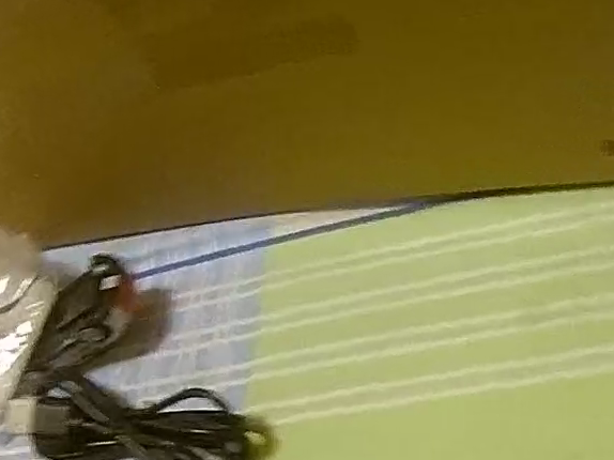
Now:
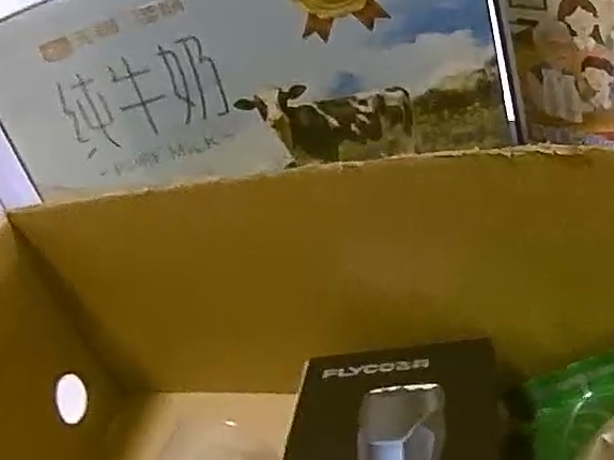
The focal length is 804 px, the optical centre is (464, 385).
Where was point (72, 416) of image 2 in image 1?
out of view
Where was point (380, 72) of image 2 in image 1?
out of view
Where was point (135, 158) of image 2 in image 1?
out of view
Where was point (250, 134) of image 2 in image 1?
out of view
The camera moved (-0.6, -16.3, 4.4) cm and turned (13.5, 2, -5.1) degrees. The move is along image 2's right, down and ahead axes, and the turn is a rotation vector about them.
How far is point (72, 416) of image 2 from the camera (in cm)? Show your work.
Match in image 1: out of view, so can't triangulate
Depth ≈ 37.0 cm
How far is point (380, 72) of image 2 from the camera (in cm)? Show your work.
Match in image 1: out of view, so can't triangulate
Depth ≈ 38.7 cm
